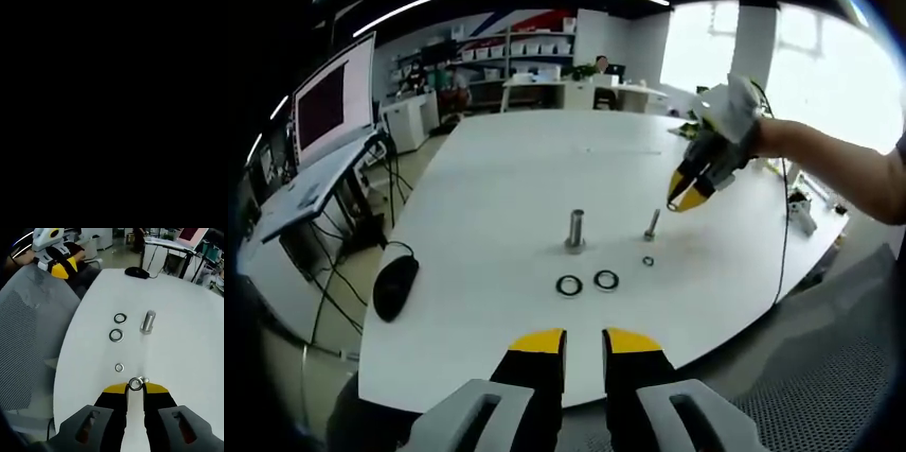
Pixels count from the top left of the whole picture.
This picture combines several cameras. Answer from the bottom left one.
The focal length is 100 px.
farther item, the black mouse at 138,272 vs the thicker stud at 148,322 = black mouse
camera-to-white table at 196,344 distance (cm) = 20
proximity winner the spot at pixel 143,316 vs the spot at pixel 190,407 = spot at pixel 190,407
the spot at pixel 117,310 observed depth (cm) = 28
3D dist the white table at 196,344 to the black mouse at 138,272 (cm) = 36
less depth (the spot at pixel 138,290 vs the spot at pixel 179,405) = spot at pixel 179,405
camera-nearest of the spot at pixel 109,258 and the spot at pixel 84,374 = spot at pixel 84,374
